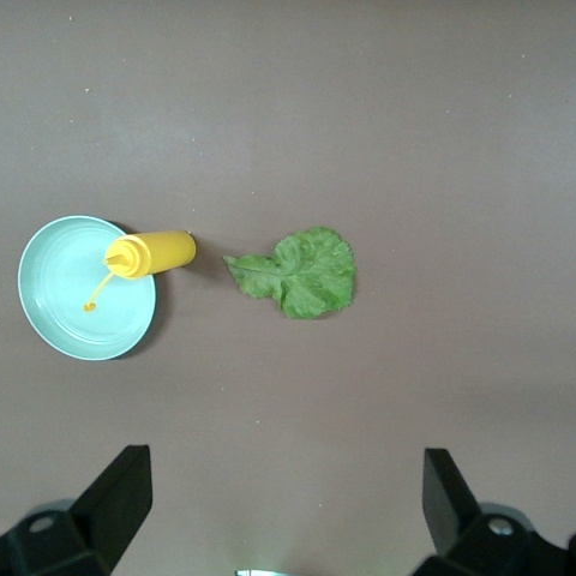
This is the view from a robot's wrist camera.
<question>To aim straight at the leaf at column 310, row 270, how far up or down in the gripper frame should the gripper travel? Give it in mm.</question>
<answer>up 34</answer>
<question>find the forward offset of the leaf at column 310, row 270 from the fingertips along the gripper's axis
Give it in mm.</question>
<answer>438</answer>
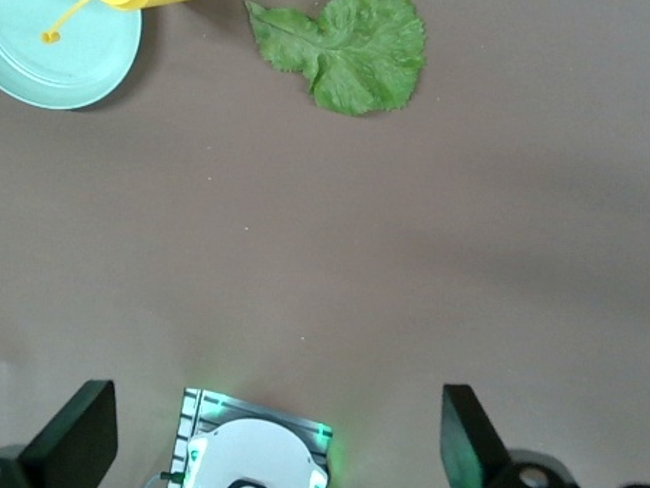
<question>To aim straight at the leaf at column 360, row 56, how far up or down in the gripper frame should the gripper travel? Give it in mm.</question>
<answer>up 145</answer>
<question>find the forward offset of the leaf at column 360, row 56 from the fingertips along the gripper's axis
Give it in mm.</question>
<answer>366</answer>
